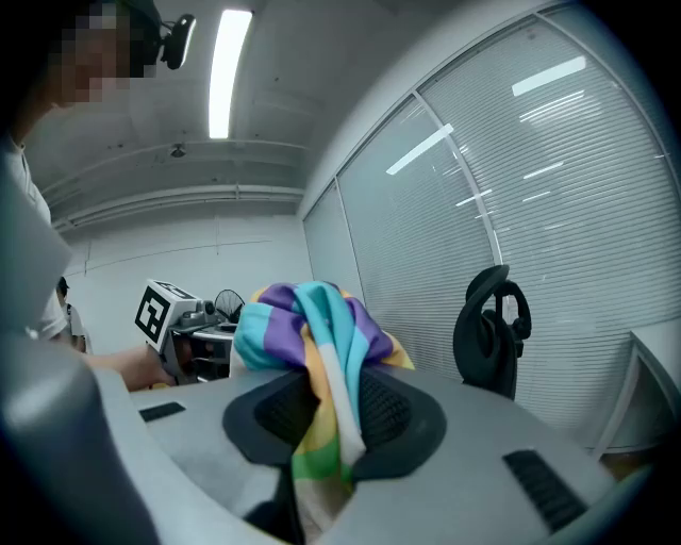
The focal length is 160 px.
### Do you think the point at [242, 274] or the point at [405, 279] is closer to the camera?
The point at [405, 279]

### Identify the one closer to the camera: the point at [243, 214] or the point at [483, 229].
The point at [483, 229]

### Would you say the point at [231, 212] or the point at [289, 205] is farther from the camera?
The point at [289, 205]

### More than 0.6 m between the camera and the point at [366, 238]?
Yes

